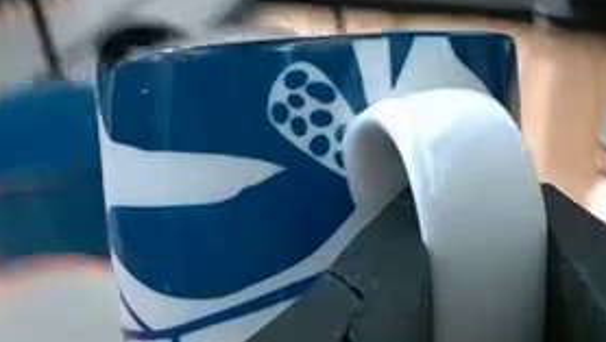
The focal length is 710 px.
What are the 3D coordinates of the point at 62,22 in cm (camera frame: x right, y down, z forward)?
(-95.3, -60.3, 298.0)

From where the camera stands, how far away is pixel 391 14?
0.744 meters

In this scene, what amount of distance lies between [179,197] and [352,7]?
0.679 meters

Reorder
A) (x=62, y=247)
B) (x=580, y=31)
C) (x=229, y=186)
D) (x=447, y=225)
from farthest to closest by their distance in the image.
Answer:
1. (x=580, y=31)
2. (x=62, y=247)
3. (x=229, y=186)
4. (x=447, y=225)

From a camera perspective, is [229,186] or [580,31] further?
[580,31]

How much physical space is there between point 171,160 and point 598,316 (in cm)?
6.8

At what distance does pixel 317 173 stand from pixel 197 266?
0.080ft

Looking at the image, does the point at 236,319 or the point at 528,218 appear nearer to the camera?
the point at 528,218

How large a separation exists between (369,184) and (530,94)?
1.730ft

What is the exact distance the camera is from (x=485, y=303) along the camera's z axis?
0.081 m

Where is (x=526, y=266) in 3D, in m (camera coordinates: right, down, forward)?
(0.027, 0.012, 0.083)

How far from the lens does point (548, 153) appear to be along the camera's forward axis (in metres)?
0.524

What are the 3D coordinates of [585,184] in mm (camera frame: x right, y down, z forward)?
(204, 11, 491)

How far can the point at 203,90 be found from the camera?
4.25 inches

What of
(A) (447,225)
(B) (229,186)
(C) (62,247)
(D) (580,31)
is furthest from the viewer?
(D) (580,31)

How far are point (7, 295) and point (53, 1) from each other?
3.152 m

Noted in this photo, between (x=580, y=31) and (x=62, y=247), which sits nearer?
(x=62, y=247)

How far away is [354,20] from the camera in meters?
0.736

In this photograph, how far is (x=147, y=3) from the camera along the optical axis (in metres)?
3.063

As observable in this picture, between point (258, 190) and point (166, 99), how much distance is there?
20mm

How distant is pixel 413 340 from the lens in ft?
0.205

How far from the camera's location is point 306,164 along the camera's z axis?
0.106 m

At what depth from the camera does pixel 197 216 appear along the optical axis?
0.368ft
